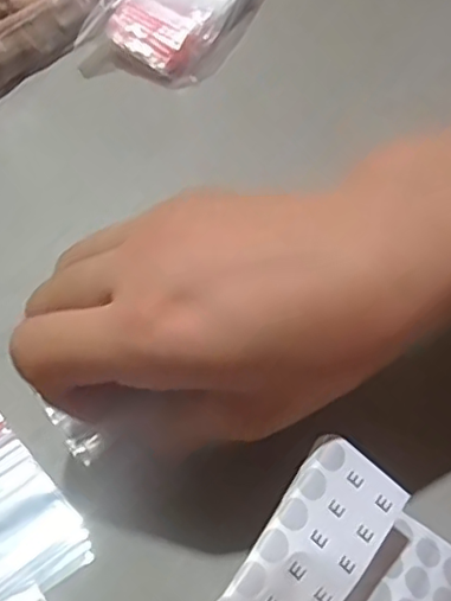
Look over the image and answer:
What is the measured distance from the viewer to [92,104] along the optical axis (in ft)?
1.18

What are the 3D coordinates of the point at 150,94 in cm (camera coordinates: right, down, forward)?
(-3.8, -10.5, 36.1)

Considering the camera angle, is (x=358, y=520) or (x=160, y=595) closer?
(x=358, y=520)

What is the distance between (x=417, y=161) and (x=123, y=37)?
0.20 metres

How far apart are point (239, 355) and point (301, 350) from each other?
0.061ft

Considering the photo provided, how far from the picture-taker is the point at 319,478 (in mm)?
207

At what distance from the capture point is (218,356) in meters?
0.19

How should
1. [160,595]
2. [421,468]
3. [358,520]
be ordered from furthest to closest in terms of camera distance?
[421,468] > [160,595] > [358,520]

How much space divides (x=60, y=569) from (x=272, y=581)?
0.09 metres

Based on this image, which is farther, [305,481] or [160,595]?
[160,595]

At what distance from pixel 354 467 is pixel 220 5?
0.26 metres

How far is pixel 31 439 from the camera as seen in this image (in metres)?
0.26

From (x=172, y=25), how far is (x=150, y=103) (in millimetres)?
43

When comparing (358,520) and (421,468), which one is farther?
(421,468)

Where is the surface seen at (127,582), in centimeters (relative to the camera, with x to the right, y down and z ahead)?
(-3.5, 10.0, 23.1)

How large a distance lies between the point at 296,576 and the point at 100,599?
3.12 inches

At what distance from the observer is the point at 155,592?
0.750ft

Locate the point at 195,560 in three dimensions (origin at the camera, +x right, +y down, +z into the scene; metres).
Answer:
(-0.011, 0.094, 0.234)

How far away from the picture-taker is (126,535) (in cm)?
23.9

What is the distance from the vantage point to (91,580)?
23.2 cm

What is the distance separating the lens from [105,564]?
234mm

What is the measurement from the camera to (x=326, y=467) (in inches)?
8.22

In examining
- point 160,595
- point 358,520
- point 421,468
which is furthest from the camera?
point 421,468
